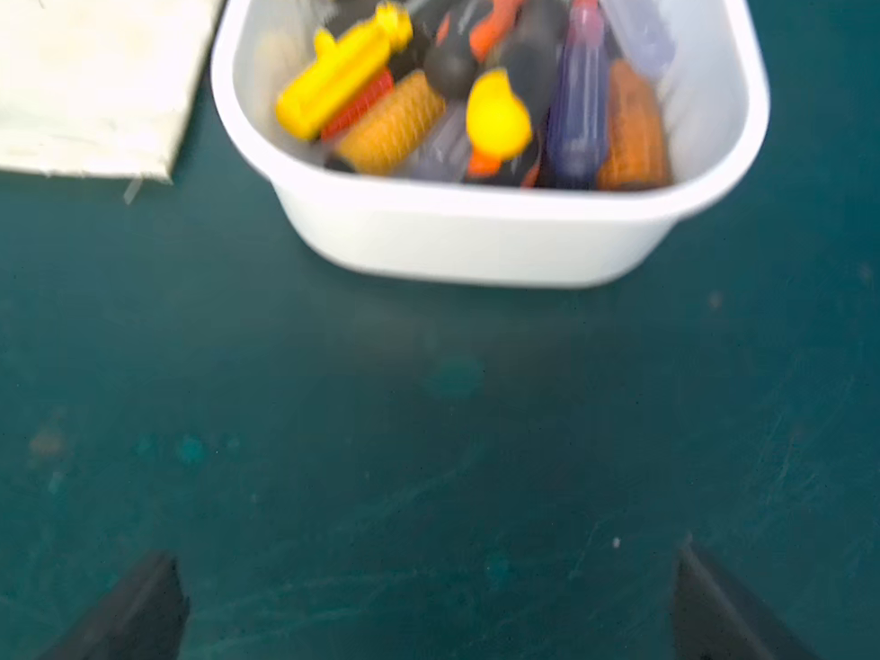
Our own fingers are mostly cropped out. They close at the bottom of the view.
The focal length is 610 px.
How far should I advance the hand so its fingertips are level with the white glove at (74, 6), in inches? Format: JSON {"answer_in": 9.3}
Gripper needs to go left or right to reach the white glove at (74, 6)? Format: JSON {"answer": "left"}
